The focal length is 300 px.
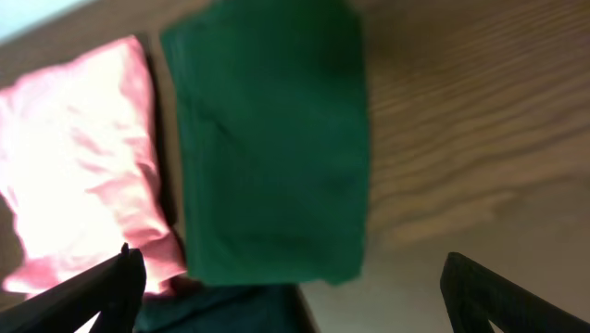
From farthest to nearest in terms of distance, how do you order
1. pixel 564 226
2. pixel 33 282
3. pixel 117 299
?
pixel 33 282, pixel 564 226, pixel 117 299

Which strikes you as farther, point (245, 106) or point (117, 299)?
point (245, 106)

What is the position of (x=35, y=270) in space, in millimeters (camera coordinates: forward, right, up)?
(289, -253, -101)

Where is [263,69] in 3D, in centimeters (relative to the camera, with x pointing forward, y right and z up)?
(25.5, -2.7, 8.3)

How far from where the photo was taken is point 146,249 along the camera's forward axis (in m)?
0.270

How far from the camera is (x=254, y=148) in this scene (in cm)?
24.2

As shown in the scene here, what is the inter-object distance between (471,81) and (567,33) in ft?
0.255

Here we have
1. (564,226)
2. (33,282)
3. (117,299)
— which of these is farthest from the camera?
(33,282)

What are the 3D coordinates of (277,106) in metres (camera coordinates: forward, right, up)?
(0.252, -0.015, 0.051)

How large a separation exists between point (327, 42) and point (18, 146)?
1.075ft

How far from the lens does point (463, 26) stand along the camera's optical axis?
25.3cm

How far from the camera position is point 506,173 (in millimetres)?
241

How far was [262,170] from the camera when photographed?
241 mm

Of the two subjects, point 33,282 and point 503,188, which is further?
point 33,282

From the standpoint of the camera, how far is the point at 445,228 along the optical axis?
0.811 ft

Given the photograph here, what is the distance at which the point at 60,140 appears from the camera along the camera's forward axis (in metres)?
0.294

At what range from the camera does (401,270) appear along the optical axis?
25.1 centimetres

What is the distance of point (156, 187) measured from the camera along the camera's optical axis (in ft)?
0.924

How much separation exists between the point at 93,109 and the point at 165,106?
0.224ft

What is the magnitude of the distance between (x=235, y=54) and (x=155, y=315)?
0.242 m

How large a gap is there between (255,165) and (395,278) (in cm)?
15.0

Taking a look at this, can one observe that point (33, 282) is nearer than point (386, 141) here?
No

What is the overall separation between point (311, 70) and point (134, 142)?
176 mm
